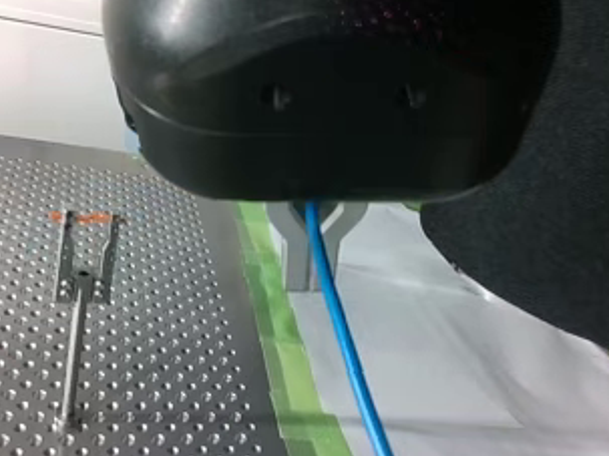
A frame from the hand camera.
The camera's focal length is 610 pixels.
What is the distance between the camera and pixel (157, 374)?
46.7 cm

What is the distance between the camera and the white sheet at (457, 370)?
60.5 cm

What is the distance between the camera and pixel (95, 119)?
120.5 cm

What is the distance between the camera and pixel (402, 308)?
68.1 cm

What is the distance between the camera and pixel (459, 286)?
77.9 cm

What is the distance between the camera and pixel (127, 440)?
41.0 cm

